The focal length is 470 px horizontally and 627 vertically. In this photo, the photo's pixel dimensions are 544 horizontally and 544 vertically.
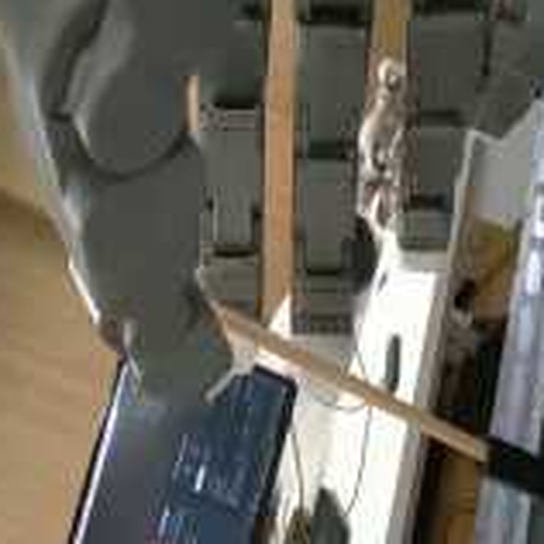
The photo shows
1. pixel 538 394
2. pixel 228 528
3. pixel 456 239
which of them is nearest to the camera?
pixel 538 394

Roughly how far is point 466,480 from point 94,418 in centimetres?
188.2

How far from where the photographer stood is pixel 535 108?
2.098 feet

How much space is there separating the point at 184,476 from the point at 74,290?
200.4 cm

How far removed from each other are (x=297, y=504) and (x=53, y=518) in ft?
6.33

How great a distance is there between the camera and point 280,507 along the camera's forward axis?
1083 millimetres

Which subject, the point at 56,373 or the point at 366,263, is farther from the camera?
the point at 56,373

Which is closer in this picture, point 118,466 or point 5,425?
point 118,466

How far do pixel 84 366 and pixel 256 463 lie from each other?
1.98m

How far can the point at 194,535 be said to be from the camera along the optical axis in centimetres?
83.7

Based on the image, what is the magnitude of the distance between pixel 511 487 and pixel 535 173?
167 mm

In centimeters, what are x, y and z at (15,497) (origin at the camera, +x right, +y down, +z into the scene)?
(-127.2, 84.8, 242.5)

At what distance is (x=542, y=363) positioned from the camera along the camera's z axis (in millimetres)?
216

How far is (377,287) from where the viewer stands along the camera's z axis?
0.81m

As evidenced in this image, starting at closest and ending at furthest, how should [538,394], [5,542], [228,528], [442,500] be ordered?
[538,394] → [228,528] → [442,500] → [5,542]

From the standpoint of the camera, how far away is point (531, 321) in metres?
0.24

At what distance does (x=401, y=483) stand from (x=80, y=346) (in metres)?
2.39

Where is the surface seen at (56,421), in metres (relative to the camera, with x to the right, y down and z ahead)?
(-1.105, 0.585, 2.512)

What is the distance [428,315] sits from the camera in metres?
0.55

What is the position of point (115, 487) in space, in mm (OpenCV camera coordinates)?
(-280, 292, 864)

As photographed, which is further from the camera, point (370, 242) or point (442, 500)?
point (442, 500)

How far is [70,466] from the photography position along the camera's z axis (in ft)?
8.13

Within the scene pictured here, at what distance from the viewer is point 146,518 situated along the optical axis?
0.85 meters
